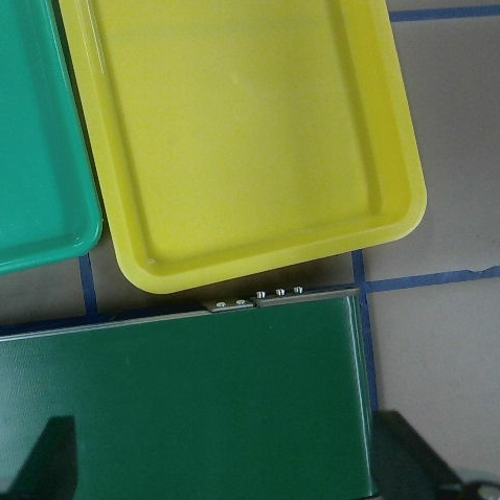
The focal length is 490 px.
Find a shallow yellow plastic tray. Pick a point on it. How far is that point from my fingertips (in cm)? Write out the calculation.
Where the fingertips would meet: at (219, 424), depth ~ 16.0 cm
Shallow yellow plastic tray: at (250, 123), depth ~ 42.2 cm
Ahead = object depth - fingertip depth = 42.2 - 16.0 = 26.2 cm
Right of the fingertips ~ 4.6 cm
Down from the fingertips ~ -16.6 cm
Straight-line distance = sqrt(ahead**2 + right**2 + down**2) = sqrt(26.2**2 + 4.6**2 + (-16.6)**2) = 31.4 cm
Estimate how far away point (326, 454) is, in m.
0.358
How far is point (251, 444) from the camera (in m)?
0.353
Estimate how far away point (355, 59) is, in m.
0.423
